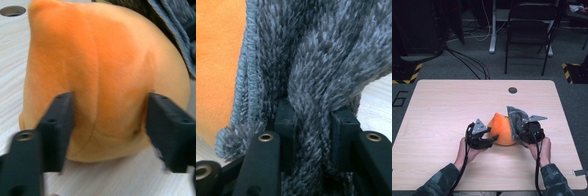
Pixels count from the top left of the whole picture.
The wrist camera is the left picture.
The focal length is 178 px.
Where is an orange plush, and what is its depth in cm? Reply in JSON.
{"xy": [101, 73], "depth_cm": 11.3}
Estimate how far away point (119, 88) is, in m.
0.100
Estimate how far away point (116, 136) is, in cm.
10.5
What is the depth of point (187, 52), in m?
0.135
